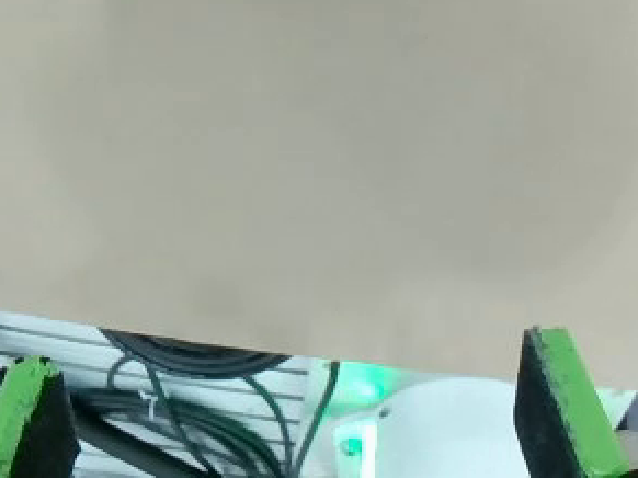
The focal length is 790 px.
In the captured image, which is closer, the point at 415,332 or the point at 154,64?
the point at 154,64

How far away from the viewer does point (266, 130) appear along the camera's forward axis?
271mm

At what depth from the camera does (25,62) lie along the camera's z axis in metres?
0.258

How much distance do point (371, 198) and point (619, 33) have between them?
10.5 centimetres

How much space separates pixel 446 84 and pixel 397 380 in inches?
13.16

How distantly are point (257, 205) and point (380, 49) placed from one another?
3.05 inches

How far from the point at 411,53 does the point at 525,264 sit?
10.1cm

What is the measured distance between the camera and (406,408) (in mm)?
551

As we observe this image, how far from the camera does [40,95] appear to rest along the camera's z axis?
0.267 m

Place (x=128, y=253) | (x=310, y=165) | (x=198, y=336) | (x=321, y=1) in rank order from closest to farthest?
(x=321, y=1), (x=310, y=165), (x=128, y=253), (x=198, y=336)

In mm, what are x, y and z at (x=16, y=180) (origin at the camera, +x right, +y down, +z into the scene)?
(-117, -21, 292)

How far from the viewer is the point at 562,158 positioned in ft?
0.890

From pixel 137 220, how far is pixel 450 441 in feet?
1.022

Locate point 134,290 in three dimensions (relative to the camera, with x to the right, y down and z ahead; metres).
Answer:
(-0.076, 0.022, 0.326)

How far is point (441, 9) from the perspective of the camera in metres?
0.239

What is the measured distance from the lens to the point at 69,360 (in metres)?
0.585

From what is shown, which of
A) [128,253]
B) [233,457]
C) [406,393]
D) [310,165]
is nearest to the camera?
[310,165]

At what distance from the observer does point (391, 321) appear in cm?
32.7

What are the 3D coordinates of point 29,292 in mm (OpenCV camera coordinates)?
(-126, 25, 331)

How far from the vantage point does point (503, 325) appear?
1.068 ft

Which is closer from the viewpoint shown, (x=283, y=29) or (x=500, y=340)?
(x=283, y=29)

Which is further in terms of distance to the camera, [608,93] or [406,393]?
[406,393]

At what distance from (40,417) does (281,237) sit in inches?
7.40
